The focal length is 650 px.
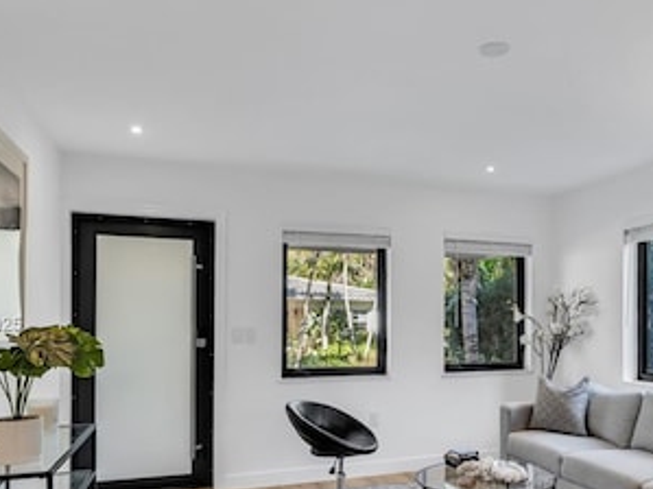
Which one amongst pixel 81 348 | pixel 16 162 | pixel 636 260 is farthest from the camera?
pixel 636 260

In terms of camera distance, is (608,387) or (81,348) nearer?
(81,348)

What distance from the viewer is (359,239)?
5511 millimetres

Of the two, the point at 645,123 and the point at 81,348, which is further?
the point at 645,123

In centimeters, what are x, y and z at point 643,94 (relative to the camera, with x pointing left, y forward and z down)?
(-170, 336, -80)

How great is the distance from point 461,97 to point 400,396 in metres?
2.82

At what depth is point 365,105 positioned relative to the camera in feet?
12.4

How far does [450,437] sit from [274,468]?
1559mm

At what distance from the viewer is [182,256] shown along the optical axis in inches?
207

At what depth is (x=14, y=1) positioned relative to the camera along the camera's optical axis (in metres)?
2.86

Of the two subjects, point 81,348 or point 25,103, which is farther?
point 25,103

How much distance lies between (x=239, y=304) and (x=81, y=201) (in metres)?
1.29

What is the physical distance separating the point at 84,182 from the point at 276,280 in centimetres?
150

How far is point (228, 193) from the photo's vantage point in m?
5.33

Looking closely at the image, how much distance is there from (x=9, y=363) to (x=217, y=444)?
2790 millimetres

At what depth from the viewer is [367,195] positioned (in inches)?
219

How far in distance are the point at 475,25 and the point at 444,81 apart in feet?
2.07

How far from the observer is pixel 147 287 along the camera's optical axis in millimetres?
5177

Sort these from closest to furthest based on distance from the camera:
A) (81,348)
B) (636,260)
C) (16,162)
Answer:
(81,348)
(16,162)
(636,260)

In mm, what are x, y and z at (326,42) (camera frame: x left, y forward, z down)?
(-27, 3015, -864)

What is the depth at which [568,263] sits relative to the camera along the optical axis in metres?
5.65

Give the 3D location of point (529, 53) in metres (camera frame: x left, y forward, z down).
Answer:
(-0.93, 2.96, -0.86)

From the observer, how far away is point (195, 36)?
10.0 ft
